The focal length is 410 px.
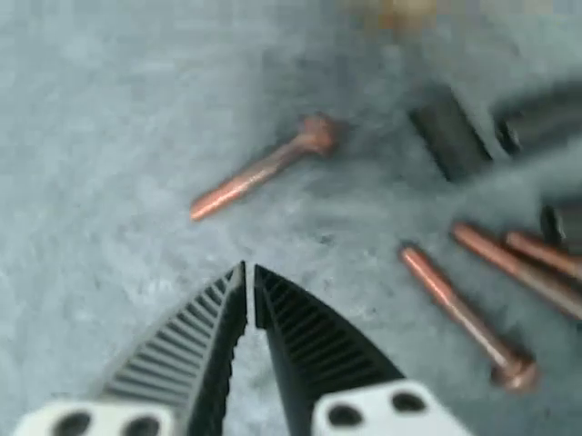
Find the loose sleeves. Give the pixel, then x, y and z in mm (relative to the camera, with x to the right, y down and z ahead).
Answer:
(450, 140), at (62, -32, 159)

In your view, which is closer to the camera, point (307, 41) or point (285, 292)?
point (285, 292)

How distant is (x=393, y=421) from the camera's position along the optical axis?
69mm

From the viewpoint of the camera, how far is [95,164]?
20.0 cm

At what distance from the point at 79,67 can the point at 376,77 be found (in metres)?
0.14

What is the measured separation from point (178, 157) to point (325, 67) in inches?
3.05

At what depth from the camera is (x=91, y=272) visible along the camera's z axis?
208mm

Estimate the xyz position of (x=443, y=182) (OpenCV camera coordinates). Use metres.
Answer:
(0.063, -0.017, 0.171)

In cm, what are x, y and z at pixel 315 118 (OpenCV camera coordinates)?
(1.0, -4.5, 17.6)

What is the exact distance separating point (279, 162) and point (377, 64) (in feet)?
0.19

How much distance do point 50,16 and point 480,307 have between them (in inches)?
9.47

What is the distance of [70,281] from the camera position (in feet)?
0.69

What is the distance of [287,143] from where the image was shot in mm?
180

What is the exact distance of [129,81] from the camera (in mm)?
191

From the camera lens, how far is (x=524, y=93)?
15.9cm

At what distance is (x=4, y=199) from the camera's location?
21.3cm

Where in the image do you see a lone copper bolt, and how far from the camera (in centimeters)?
(265,167), 18.3 centimeters

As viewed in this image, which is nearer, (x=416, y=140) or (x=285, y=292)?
(x=285, y=292)

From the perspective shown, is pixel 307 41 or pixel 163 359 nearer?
pixel 163 359
